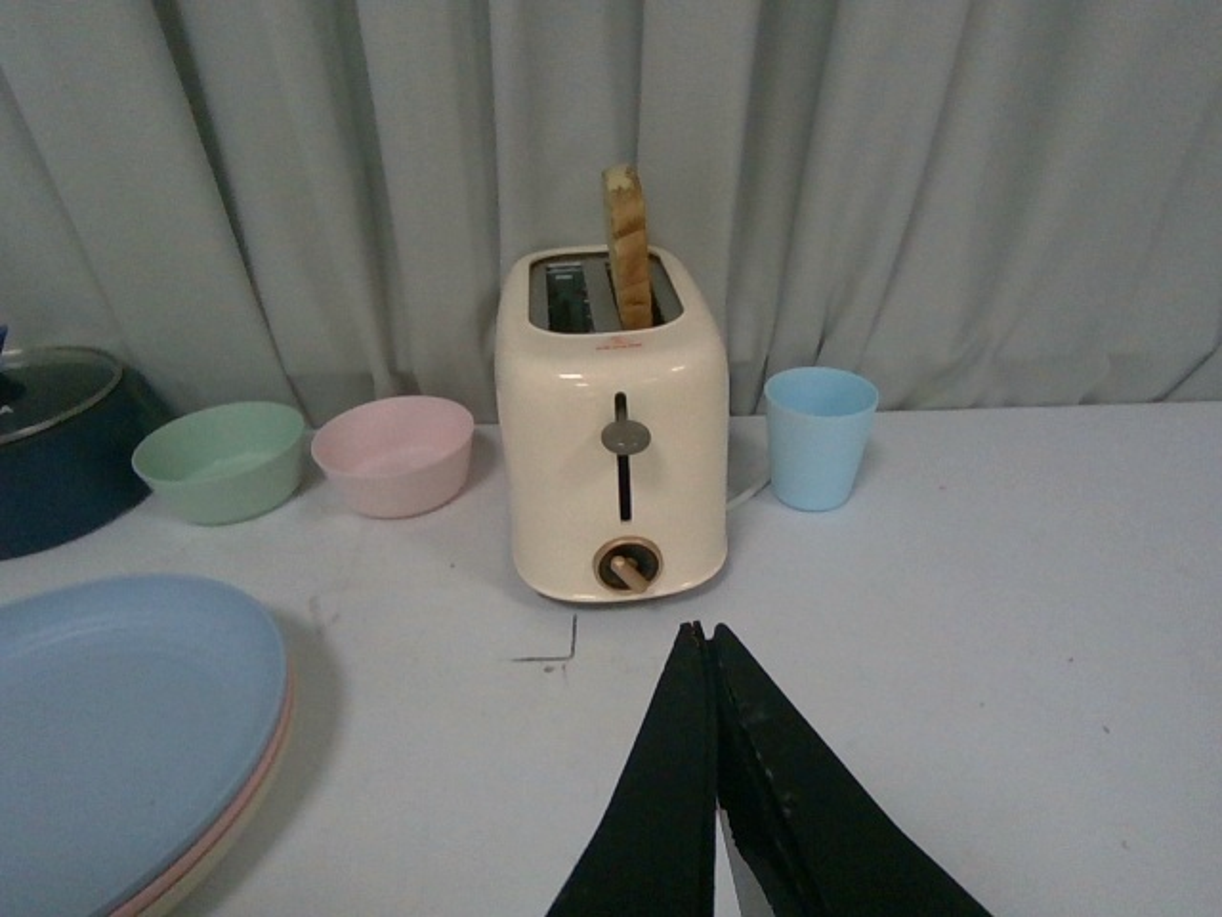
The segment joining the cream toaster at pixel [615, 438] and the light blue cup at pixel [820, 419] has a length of 18.3 centimetres.
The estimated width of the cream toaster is 12.3 centimetres.
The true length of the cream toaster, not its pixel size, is 20.1 centimetres.
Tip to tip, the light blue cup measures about 10.5 centimetres.
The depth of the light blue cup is 49.9 centimetres.
